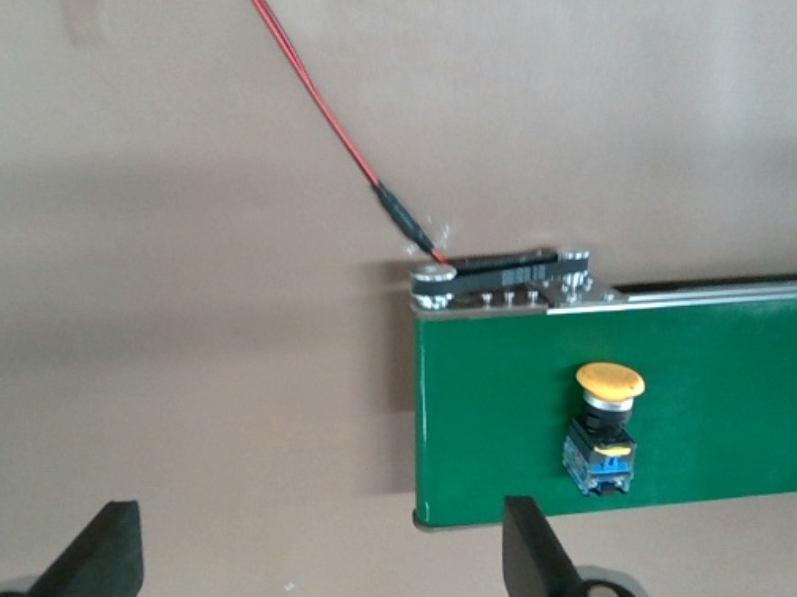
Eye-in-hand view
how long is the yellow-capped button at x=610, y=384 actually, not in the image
4 cm

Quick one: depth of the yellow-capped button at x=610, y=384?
37 cm

